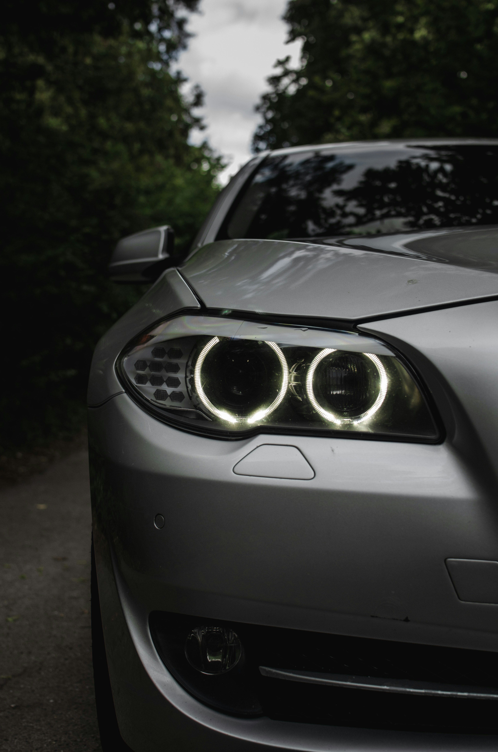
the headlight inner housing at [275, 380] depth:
1.51 m.
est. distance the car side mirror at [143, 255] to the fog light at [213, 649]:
1.17 m.
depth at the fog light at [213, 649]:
1.49 m.
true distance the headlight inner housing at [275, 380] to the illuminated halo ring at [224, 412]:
0.09 m.
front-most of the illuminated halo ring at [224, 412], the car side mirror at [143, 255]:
The illuminated halo ring.
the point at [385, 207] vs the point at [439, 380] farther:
The point at [385, 207].
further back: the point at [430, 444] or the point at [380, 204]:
The point at [380, 204].
